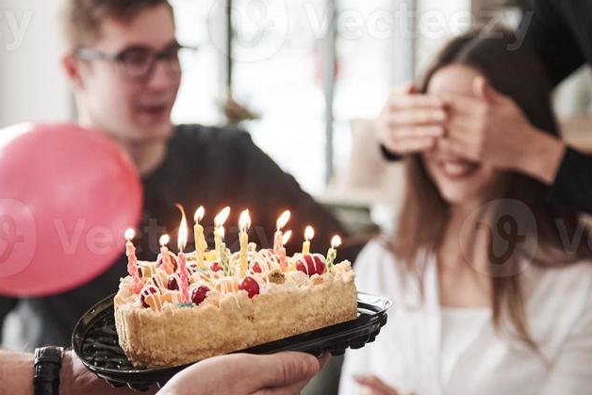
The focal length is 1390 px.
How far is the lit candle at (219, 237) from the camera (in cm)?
141.9
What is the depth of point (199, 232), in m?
1.421
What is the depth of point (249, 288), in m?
1.322
